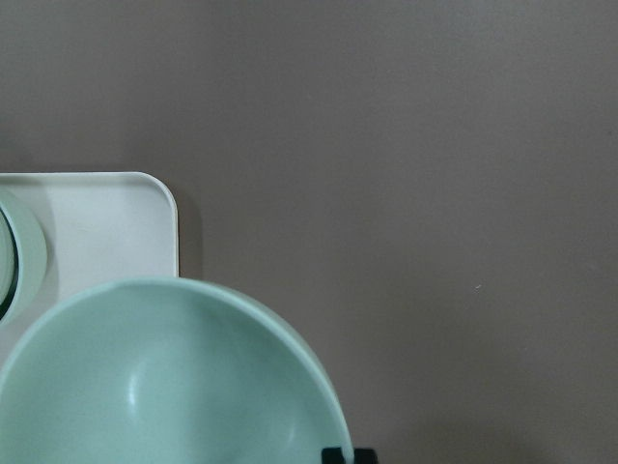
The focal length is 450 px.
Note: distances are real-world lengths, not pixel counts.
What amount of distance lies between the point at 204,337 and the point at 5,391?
80mm

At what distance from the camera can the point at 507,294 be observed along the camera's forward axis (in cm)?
32.6

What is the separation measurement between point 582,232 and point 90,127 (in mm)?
393

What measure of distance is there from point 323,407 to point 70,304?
0.116 m

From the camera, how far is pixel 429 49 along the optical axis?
1.062 feet

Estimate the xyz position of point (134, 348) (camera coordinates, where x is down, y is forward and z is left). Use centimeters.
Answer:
(5.2, 19.9, 7.8)

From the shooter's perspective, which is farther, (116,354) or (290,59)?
(290,59)

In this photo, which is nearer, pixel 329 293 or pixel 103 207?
pixel 329 293

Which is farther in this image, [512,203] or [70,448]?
[512,203]

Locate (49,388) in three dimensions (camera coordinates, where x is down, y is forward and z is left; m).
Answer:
(0.067, 0.188, 0.110)

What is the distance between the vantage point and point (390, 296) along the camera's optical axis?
342mm

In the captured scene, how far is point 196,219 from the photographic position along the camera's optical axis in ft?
1.201

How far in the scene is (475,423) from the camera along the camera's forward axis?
33.6 centimetres

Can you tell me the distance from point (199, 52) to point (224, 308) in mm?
239

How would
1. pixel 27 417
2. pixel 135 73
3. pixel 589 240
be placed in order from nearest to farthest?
pixel 27 417 < pixel 589 240 < pixel 135 73

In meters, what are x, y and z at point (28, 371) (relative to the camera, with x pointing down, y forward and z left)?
(0.059, 0.185, 0.117)

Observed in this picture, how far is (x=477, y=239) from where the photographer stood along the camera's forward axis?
1.073ft

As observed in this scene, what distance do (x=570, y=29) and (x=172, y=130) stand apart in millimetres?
302

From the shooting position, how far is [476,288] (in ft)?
1.081

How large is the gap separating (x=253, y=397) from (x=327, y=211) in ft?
0.572

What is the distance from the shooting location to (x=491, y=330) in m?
0.330

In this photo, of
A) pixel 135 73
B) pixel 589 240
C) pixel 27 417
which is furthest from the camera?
pixel 135 73

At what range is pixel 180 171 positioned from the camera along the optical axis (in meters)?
0.366
